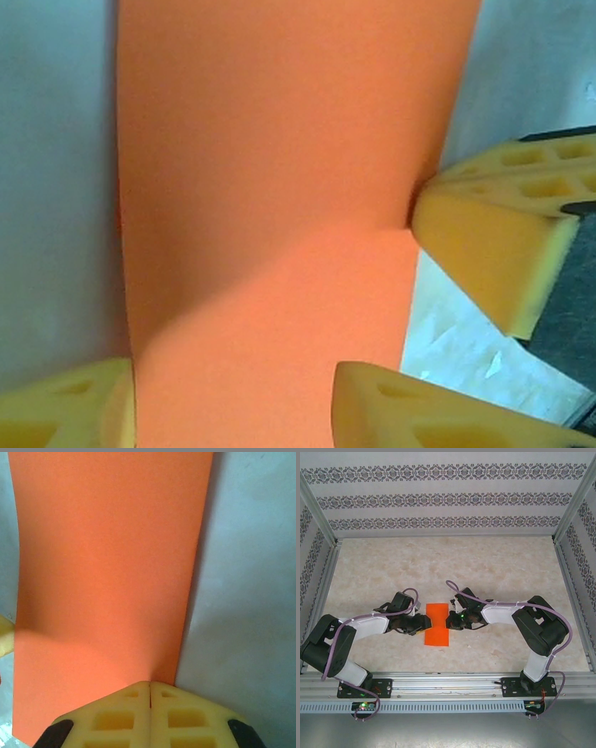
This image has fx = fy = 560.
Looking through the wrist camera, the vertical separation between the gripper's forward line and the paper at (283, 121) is 0.04 m up.
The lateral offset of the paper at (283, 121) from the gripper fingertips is 0.01 m right.
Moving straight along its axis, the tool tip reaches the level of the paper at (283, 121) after 0.03 m.
